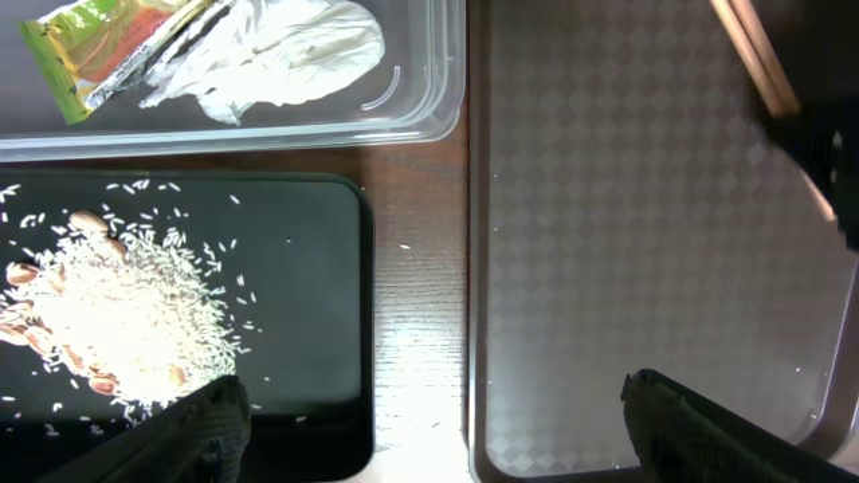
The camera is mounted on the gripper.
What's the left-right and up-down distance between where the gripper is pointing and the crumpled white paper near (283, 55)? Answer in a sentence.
The lateral and vertical move bringing the gripper in line with the crumpled white paper near (283, 55) is 2.9in left and 2.4in up.
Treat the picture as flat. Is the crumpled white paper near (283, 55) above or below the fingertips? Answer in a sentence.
In the picture, the crumpled white paper near (283, 55) is above the fingertips.
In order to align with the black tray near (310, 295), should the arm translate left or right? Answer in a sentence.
To grasp the black tray near (310, 295), the jaws have to slide left.
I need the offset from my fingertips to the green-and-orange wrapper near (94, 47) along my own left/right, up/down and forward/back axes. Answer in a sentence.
To bring the fingertips to the green-and-orange wrapper near (94, 47), the gripper must move 6.3in left, 2.6in up and 6.0in forward.
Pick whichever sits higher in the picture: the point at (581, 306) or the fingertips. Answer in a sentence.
In the picture, the point at (581, 306) appears higher than the fingertips.
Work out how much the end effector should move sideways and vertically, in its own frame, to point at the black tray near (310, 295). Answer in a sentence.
The alignment correction needed for the black tray near (310, 295) in the gripper's frame is 3.0in left and 3.0in down.
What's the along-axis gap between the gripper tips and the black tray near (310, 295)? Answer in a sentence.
Only counting the approach direction, the black tray near (310, 295) is forward of the fingertip plane by 6.2in.
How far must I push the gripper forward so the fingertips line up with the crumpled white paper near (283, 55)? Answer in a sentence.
Projected onto the approach axis, the distance from the fingertips to the crumpled white paper near (283, 55) comes to 6.4in.
